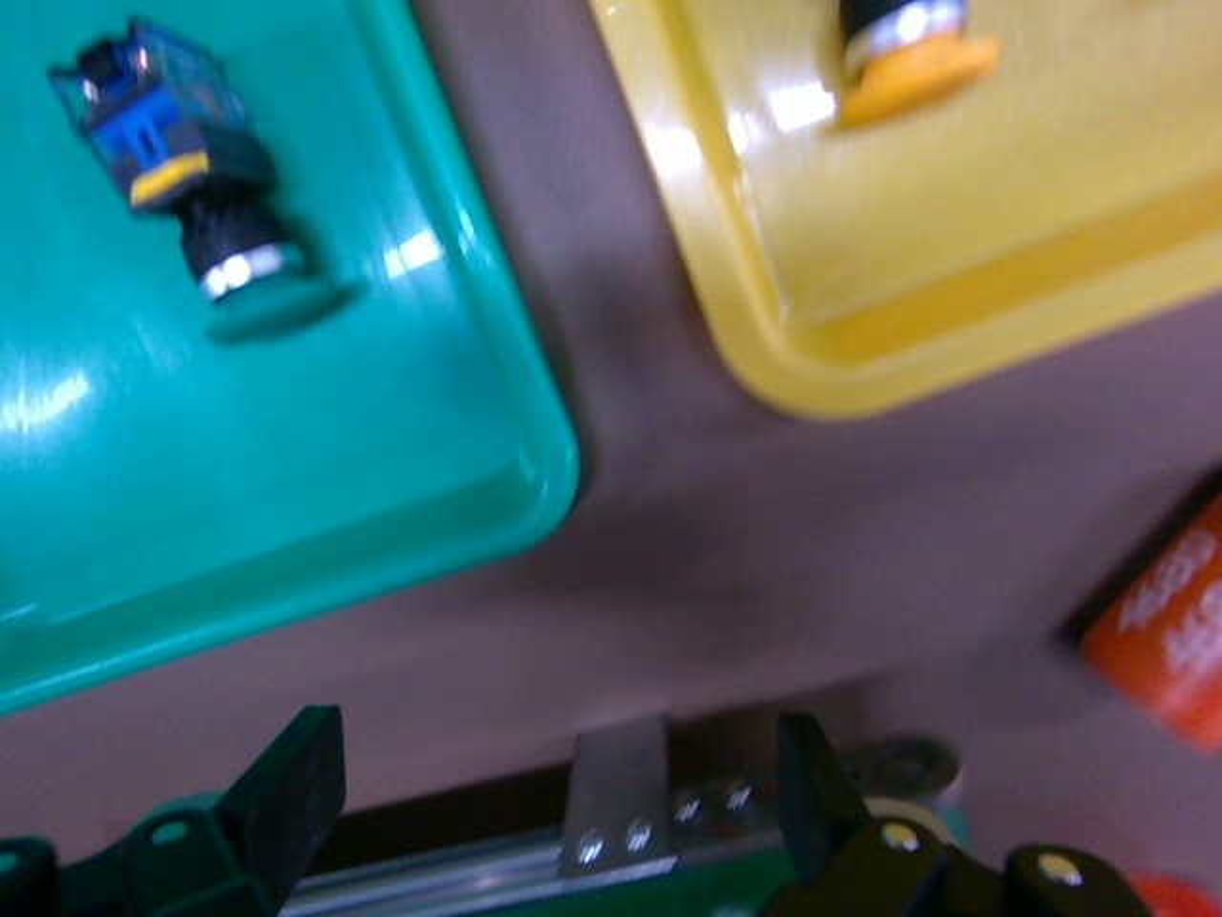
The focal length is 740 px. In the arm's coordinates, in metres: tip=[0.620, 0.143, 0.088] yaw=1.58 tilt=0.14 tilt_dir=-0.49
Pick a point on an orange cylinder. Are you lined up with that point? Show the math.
Orange cylinder: at (1156, 644)
Going straight down, the gripper lands at: (600, 570)
Offset right in the image ~ 0.171 m
Offset up in the image ~ -0.013 m
Image right, in the arm's axes = (cos(yaw), sin(yaw)) = (cos(1.58), sin(1.58)) = (-0.009, 1.000)
Image up, in the arm's axes = (-sin(yaw), cos(yaw)) = (-1.000, -0.009)
Move = offset right * image right + offset up * image up = 0.171 * (-0.009, 1.000) + (-0.013) * (-1.000, -0.009) = (0.011, 0.171) m
Goal = tip + move = (0.620, 0.143) + (0.011, 0.171) = (0.631, 0.314) m
Length of the move = sqrt(0.011**2 + 0.171**2) = 0.171 m
Lined up (within 0.02 m)? 0.171 >= 0.02, so no
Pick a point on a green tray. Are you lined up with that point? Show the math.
Green tray: at (210, 488)
Going straight down, the gripper lands at: (600, 570)
Offset right in the image ~ -0.133 m
Offset up in the image ~ 0.030 m
Image right, in the arm's axes = (cos(yaw), sin(yaw)) = (cos(1.58), sin(1.58)) = (-0.009, 1.000)
Image up, in the arm's axes = (-sin(yaw), cos(yaw)) = (-1.000, -0.009)
Move = offset right * image right + offset up * image up = -0.133 * (-0.009, 1.000) + 0.030 * (-1.000, -0.009) = (-0.029, -0.133) m
Goal = tip + move = (0.620, 0.143) + (-0.029, -0.133) = (0.591, 0.010) m
Length of the move = sqrt((-0.029)**2 + (-0.133)**2) = 0.136 m
Lined up (within 0.02 m)? 0.136 >= 0.02, so no
